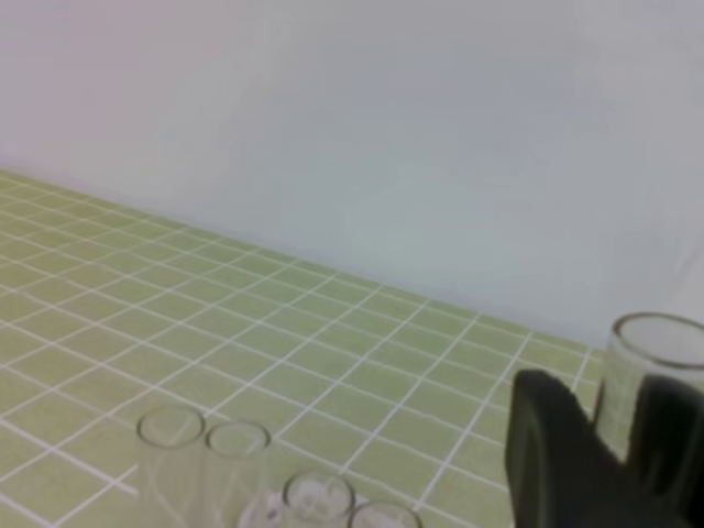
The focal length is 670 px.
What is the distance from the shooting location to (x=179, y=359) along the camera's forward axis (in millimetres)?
476

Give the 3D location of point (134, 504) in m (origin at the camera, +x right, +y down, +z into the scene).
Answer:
(-0.103, 0.111, 0.339)

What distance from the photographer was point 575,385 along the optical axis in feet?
1.639

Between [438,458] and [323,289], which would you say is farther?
[323,289]

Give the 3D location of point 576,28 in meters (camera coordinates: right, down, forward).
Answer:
(0.175, -0.189, 0.498)

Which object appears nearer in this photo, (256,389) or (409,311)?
(256,389)

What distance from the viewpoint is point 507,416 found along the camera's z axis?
0.451m

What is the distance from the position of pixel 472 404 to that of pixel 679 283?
20.1 centimetres

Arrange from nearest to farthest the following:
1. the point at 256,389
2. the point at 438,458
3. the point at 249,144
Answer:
1. the point at 438,458
2. the point at 256,389
3. the point at 249,144

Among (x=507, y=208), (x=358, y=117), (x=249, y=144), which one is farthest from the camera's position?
(x=249, y=144)

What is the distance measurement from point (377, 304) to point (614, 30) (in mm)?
284

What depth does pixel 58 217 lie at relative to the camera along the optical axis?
2.370 feet

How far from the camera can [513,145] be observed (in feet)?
1.801

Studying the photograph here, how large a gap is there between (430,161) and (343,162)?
88 millimetres

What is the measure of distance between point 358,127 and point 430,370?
0.242 m

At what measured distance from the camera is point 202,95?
2.250ft

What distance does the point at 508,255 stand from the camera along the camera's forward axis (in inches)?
22.89

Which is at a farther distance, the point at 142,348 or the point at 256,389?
the point at 142,348

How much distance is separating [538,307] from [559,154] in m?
0.133

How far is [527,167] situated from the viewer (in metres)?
0.549

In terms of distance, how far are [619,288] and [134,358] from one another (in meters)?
0.381

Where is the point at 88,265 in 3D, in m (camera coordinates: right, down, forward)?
(-0.229, -0.016, 0.613)

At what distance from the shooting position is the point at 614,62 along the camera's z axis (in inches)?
19.44
